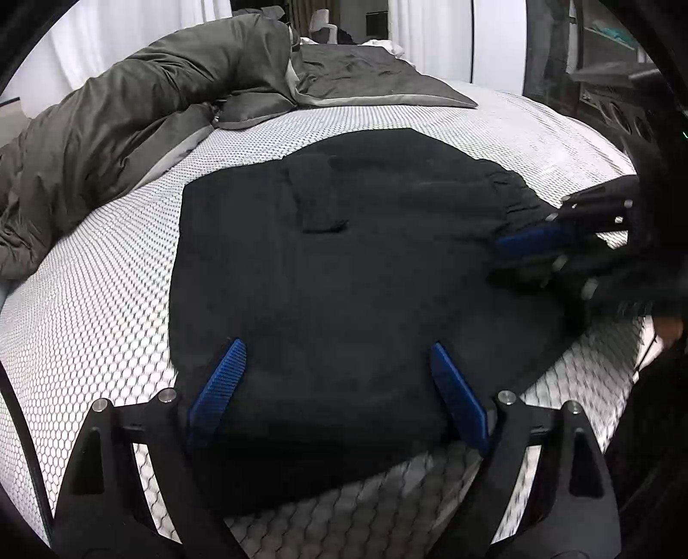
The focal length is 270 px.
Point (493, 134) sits 40 centimetres from the camera.
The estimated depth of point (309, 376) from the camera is 13 centimetres.
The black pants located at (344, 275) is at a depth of 17 centimetres.
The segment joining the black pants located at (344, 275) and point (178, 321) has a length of 12 centimetres.
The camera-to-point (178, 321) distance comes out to 15 centimetres.
